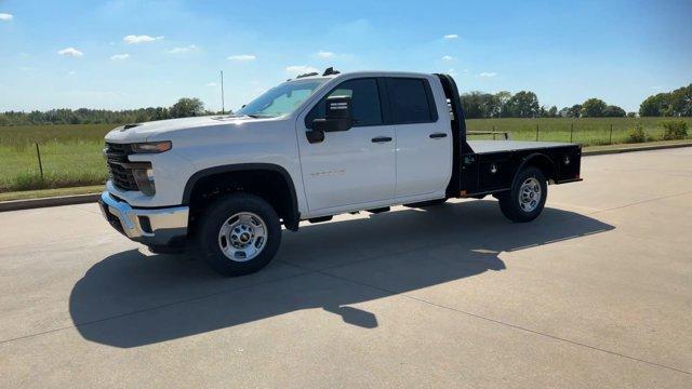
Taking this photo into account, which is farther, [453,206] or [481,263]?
[453,206]

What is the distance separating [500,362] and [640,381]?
828 mm

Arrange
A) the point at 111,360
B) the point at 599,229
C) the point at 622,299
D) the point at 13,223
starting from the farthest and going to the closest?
the point at 13,223
the point at 599,229
the point at 622,299
the point at 111,360

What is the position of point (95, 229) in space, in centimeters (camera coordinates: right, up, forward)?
(-375, -53, 812)

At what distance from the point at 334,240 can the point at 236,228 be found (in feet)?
6.36

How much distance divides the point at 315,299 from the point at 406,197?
226 cm

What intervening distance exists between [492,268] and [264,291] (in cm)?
240

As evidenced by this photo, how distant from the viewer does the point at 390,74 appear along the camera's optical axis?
6570 millimetres

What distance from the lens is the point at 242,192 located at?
5.64m

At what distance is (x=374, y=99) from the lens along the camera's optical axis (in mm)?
6387

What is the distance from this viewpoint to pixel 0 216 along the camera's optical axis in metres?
9.55

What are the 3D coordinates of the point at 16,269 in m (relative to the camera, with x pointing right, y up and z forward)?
(-3.66, -0.84, 6.03)

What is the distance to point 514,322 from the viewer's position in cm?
424

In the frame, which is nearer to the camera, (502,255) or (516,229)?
(502,255)

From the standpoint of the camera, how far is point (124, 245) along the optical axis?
279 inches

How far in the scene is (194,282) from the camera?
5.47 metres

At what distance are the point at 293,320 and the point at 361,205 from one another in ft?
7.17

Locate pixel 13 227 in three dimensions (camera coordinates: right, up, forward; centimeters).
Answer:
(-520, -52, 849)

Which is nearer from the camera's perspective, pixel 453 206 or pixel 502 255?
pixel 502 255

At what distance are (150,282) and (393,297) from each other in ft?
8.15

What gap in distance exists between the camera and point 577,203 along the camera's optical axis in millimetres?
9672

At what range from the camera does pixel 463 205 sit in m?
9.70

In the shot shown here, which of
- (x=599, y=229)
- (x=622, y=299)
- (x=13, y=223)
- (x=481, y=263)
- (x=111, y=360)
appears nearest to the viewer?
(x=111, y=360)
